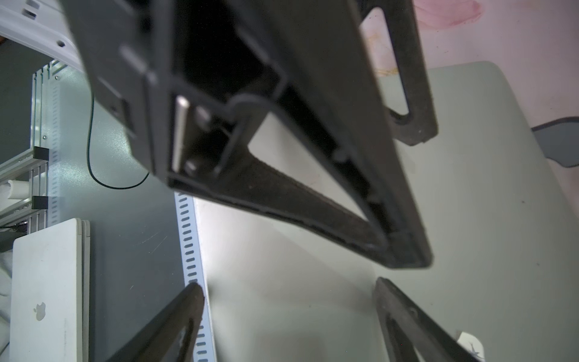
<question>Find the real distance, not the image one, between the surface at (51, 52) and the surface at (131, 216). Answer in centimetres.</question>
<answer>~28.1cm</answer>
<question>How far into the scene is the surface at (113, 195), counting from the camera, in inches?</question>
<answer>~16.9in</answer>
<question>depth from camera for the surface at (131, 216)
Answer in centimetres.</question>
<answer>~40.6cm</answer>
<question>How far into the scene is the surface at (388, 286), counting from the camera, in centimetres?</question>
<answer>~8.4cm</answer>
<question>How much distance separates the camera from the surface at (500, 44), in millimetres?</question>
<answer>~251mm</answer>
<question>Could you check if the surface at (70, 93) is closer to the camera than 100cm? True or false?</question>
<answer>True</answer>
